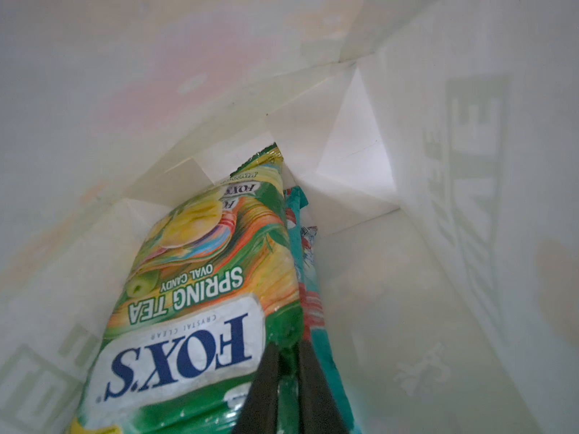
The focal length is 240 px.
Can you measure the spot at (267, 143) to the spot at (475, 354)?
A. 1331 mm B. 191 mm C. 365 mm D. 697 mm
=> B
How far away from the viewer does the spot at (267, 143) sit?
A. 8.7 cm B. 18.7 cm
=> B
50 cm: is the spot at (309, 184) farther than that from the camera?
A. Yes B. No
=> B
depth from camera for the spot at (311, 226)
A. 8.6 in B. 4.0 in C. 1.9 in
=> A
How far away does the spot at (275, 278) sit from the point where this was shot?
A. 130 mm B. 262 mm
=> A
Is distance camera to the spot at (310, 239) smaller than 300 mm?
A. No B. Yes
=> B
